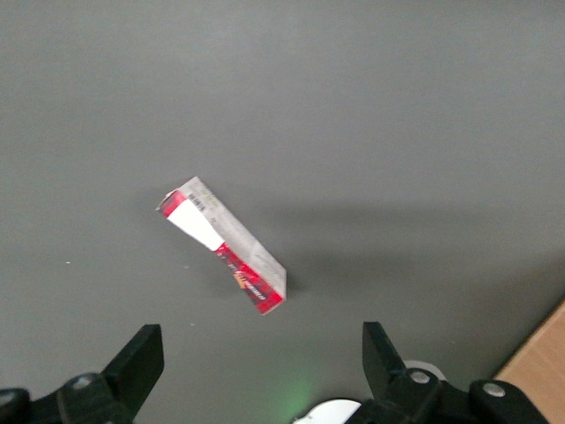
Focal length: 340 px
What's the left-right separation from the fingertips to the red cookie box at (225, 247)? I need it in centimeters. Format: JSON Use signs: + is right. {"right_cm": -6.5}
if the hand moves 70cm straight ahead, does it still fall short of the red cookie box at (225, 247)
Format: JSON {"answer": false}
